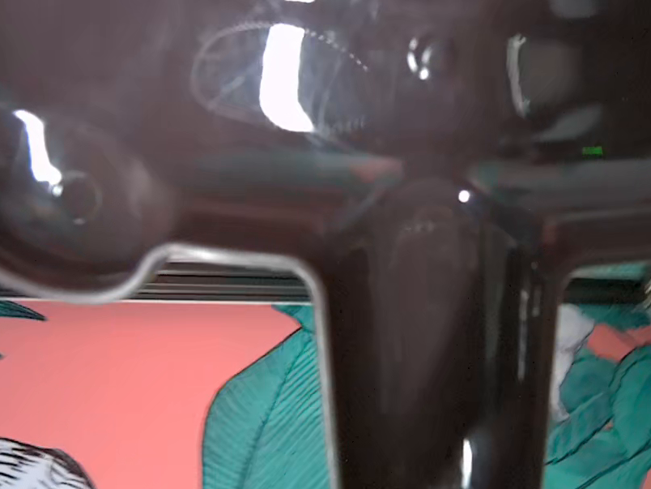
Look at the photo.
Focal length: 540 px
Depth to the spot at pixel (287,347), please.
About 623 millimetres
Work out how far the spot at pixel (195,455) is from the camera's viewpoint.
About 546 millimetres
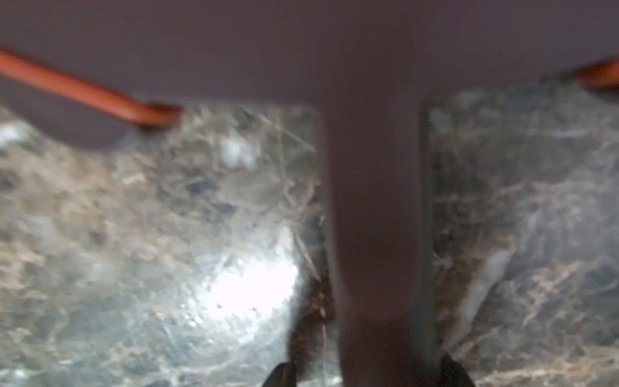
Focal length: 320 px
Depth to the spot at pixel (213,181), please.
About 82 millimetres
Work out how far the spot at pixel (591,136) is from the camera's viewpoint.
About 58 millimetres
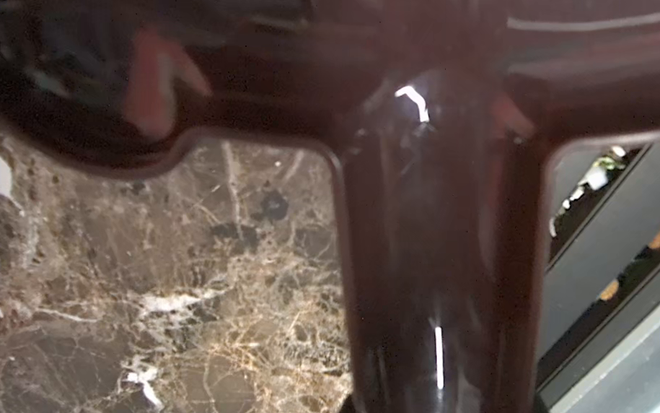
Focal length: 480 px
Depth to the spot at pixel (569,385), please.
About 171 millimetres
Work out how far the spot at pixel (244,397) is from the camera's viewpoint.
About 213 millimetres
